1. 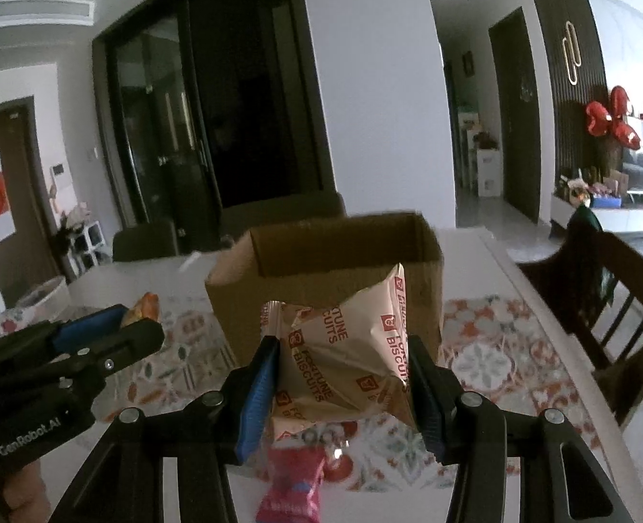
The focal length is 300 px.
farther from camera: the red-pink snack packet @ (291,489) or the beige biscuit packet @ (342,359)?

red-pink snack packet

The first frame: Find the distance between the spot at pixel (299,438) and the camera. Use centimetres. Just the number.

26

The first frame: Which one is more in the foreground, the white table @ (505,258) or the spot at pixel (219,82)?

white table @ (505,258)

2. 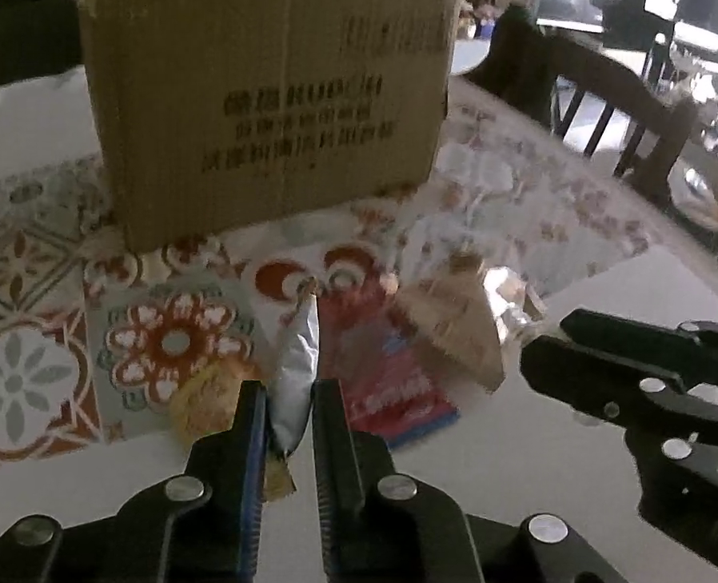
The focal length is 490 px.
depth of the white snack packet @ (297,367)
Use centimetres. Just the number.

12

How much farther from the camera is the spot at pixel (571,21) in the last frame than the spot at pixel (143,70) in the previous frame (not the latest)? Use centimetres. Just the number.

138

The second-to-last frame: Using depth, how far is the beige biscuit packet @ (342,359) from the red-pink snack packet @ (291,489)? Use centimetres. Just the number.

19

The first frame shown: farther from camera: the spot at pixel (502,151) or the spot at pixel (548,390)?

spot at pixel (502,151)

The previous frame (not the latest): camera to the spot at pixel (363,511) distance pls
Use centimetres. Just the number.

18

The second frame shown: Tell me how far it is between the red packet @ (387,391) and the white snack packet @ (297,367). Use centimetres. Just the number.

10

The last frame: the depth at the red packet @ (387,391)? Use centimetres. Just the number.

21

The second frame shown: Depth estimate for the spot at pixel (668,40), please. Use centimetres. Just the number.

274

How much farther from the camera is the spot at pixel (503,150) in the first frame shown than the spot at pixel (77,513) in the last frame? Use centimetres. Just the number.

258

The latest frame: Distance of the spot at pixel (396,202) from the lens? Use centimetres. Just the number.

35

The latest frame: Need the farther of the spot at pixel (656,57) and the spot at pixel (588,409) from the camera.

spot at pixel (656,57)

